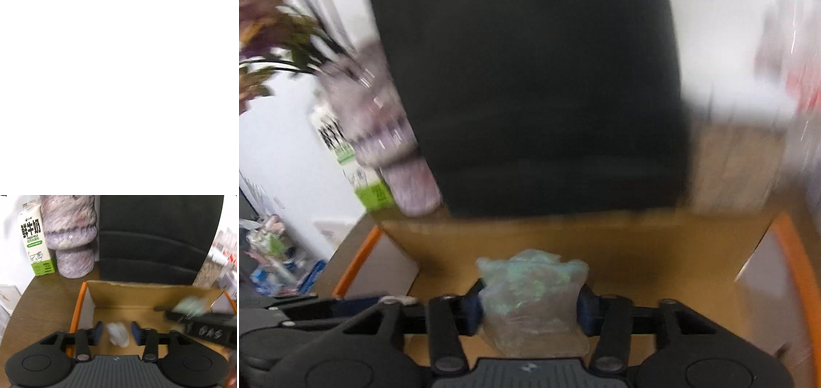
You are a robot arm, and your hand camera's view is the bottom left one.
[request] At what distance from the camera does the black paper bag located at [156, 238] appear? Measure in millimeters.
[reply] 209 mm
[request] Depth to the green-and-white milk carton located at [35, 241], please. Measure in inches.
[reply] 8.8 in
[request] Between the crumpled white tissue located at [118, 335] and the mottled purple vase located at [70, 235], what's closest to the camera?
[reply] the crumpled white tissue
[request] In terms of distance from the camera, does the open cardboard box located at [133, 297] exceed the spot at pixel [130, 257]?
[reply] nope
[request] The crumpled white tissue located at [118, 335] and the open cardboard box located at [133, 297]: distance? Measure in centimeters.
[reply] 7.7 cm
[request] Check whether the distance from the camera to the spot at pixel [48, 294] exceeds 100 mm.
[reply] yep
